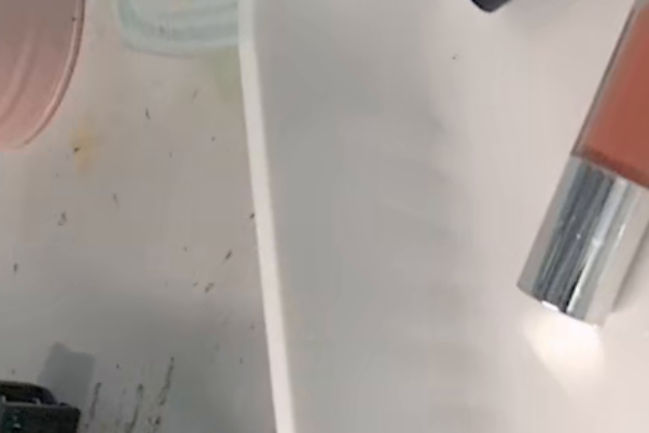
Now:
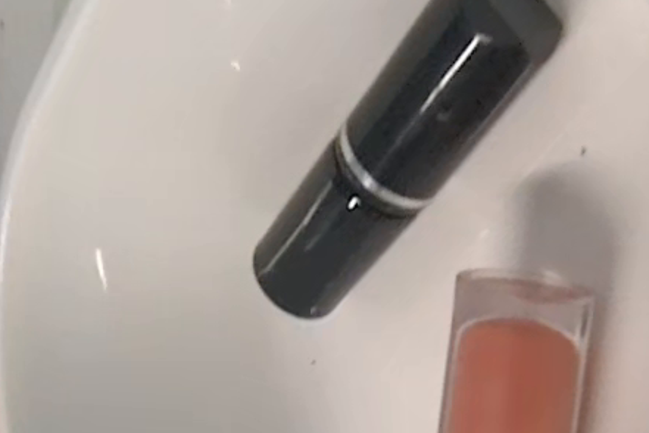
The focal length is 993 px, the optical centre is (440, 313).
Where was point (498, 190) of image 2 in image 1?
out of view
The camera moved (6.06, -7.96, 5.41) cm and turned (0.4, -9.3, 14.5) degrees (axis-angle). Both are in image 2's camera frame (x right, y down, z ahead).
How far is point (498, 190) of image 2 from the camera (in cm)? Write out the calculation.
In image 1: out of view, so can't triangulate
Depth ~ 17.9 cm
